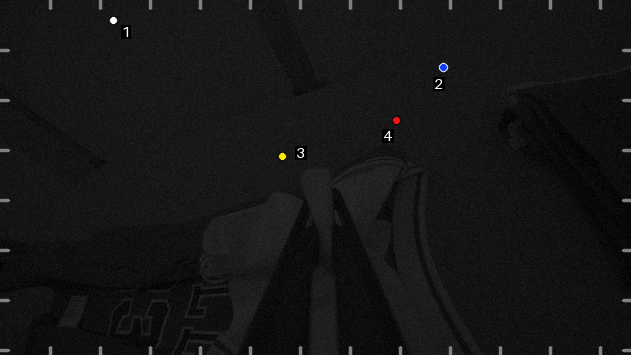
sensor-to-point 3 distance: 264mm
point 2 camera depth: 255mm
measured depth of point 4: 231mm
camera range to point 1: 527mm
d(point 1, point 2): 701mm
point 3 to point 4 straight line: 122mm
